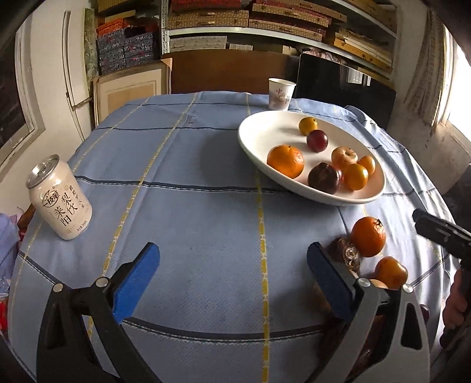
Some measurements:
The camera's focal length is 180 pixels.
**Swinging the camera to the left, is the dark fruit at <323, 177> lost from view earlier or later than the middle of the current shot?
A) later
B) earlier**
B

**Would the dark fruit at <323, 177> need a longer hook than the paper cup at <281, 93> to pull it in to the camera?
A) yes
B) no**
B

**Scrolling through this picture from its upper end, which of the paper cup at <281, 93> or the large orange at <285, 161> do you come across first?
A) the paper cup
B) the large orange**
A

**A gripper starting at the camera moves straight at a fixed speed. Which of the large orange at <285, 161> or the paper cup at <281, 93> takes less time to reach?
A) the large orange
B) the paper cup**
A

